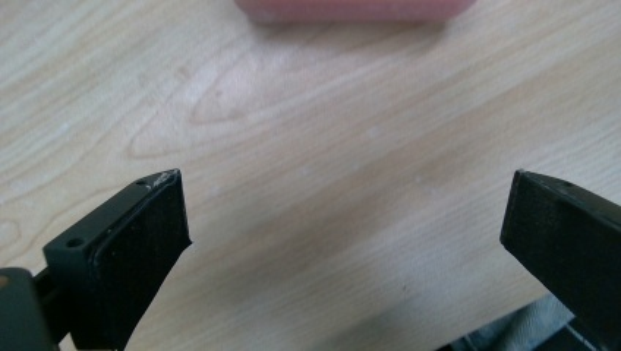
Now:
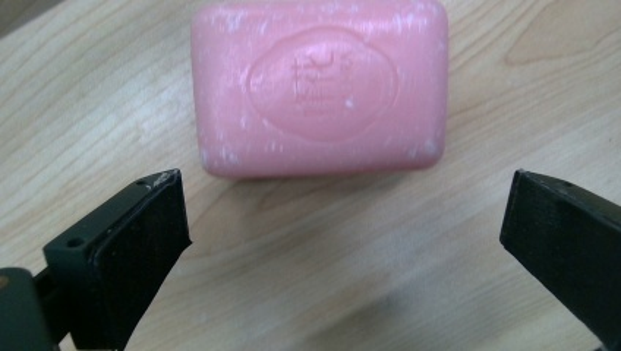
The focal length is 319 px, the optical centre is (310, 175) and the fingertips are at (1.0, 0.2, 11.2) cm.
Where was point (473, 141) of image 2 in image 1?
[512, 5]
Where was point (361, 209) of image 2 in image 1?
[391, 75]
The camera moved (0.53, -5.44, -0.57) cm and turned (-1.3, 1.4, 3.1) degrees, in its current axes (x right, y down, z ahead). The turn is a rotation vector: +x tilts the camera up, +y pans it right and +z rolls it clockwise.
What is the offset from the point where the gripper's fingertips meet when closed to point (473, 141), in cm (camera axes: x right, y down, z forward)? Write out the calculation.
Match in image 1: (512, 5)
Lens distortion: small
With the camera's turn undone = (512, 5) rotated by (1.3, -1.4, -3.1) degrees = (494, -12)
Parallax in y = -12 - 141 = -153 px
Pixels from centre = -12 - 175 = -187 px
Depth = (focal length * move down - pixels from centre * move ahead) / parallax = (319 * (-5.44) - (-187) * (-0.57)) / (-153) = (-1735.36 - 106.59) / (-153) = -1841.95 / (-153) = 12.0 cm
Right of the camera = (x - centre x) * depth / focal length = (473 - 310) * 12.0 / 319 = 6.1 cm
Down from the camera = (y - centre y) * depth / focal length = (141 - 175) * 12.0 / 319 = -1.3 cm
From the fingertips = (right, down, depth) - fingertips = (6.1, -1.3, 12.0) - (1.0, 0.2, 11.2) = (5.1, -1.5, 0.8) cm
Is that point where the fingertips would close? no
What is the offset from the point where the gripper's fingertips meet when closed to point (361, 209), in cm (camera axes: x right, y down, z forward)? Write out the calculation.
Match in image 1: (391, 75)
Lens distortion: small
With the camera's turn undone = (391, 75) rotated by (1.3, -1.4, -3.1) degrees = (378, 64)
Parallax in y = 64 - 209 = -145 px
Pixels from centre = 64 - 175 = -111 px
Depth = (focal length * move down - pixels from centre * move ahead) / parallax = (319 * (-5.44) - (-111) * (-0.57)) / (-145) = (-1735.36 - 63.27) / (-145) = -1798.63 / (-145) = 12.4 cm
Right of the camera = (x - centre x) * depth / focal length = (361 - 310) * 12.4 / 319 = 2.0 cm
Down from the camera = (y - centre y) * depth / focal length = (209 - 175) * 12.4 / 319 = 1.3 cm
From the fingertips = (right, down, depth) - fingertips = (2.0, 1.3, 12.4) - (1.0, 0.2, 11.2) = (1.0, 1.1, 1.2) cm
Is that point where the fingertips would close? maybe
